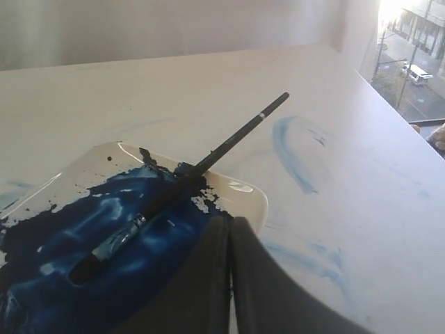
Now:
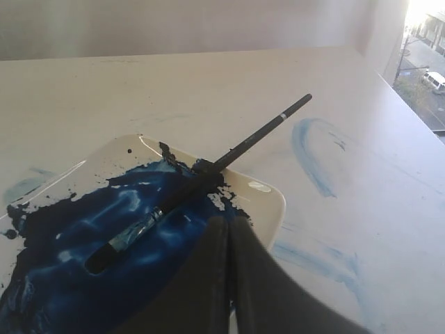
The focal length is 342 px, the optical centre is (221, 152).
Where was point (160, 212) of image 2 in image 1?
[143, 219]
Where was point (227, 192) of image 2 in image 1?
[210, 194]
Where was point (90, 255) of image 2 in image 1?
[73, 267]
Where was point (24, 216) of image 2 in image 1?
[4, 231]
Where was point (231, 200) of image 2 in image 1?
[214, 202]
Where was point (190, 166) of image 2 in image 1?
[172, 170]
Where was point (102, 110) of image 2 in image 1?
[81, 118]
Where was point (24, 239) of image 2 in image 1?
[5, 253]
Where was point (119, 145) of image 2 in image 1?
[98, 153]
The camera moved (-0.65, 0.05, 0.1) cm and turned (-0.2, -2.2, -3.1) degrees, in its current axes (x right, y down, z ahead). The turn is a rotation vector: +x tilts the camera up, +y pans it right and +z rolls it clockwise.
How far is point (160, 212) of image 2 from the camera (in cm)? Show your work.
In image 1: (143, 219)
Lens distortion: small
Corrected for the turn = (143, 219) rotated by (0.2, 2.2, 3.1) degrees = (153, 213)
Disparity in x = 153 - 160 = -7 px, too small to triangulate
Depth by eye ~ 33.2 cm
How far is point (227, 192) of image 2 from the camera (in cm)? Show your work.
In image 1: (210, 194)
Lens distortion: small
Corrected for the turn = (210, 194) rotated by (0.2, 2.2, 3.1) degrees = (221, 192)
Disparity in x = 221 - 227 = -6 px, too small to triangulate
Depth by eye ~ 35.5 cm
